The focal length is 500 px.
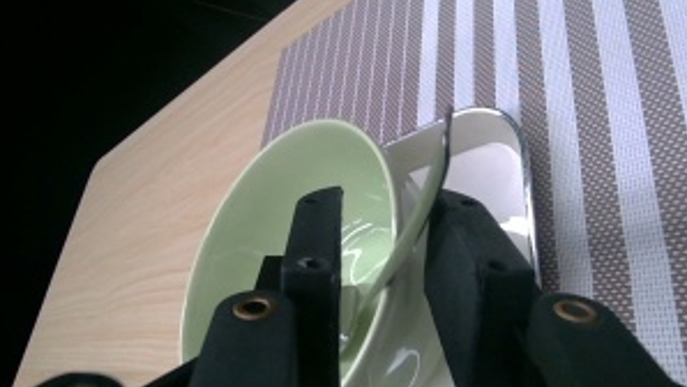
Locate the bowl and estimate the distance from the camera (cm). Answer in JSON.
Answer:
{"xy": [252, 238], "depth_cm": 23.0}

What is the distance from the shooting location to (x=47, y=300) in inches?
26.73

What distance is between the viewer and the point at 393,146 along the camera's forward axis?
23.9cm

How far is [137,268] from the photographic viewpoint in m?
0.473

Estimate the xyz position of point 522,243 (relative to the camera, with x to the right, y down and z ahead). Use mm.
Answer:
(66, 18, 187)

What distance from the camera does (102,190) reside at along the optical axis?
0.685 metres

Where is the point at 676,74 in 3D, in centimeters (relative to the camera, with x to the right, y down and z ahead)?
(11.4, -4.1, 17.2)

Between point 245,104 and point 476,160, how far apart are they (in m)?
0.263

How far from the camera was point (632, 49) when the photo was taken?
0.615 ft

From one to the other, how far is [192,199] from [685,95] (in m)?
0.368

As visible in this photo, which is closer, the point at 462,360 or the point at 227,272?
the point at 462,360

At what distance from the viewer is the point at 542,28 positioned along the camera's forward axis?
0.731ft

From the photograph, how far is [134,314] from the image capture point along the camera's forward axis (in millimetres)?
435

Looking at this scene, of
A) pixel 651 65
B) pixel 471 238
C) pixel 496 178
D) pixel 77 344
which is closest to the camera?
pixel 471 238

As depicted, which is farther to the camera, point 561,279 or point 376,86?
point 376,86

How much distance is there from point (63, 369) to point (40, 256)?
2.673ft

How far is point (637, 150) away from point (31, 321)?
1344mm

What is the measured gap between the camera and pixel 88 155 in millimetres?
1334

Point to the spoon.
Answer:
(402, 249)
